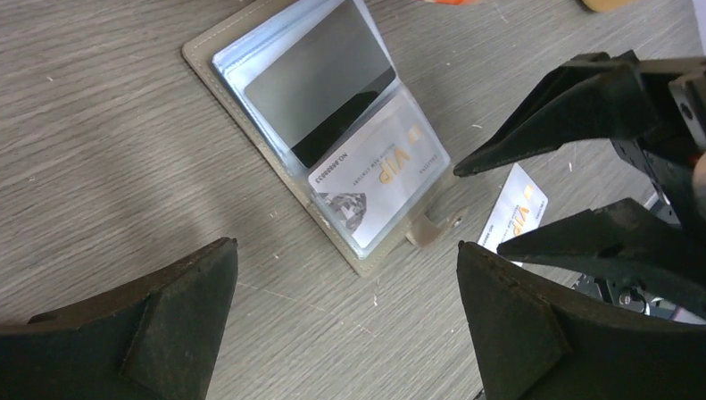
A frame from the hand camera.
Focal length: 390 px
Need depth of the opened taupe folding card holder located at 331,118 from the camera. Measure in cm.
21.4 cm.
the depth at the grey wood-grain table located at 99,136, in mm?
170 mm.
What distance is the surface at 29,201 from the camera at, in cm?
15.7 cm.
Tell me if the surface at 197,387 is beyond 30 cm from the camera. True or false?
False.
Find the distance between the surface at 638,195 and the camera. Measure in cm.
41.3 cm.
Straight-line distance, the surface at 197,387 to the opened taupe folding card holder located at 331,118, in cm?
14.8 cm.
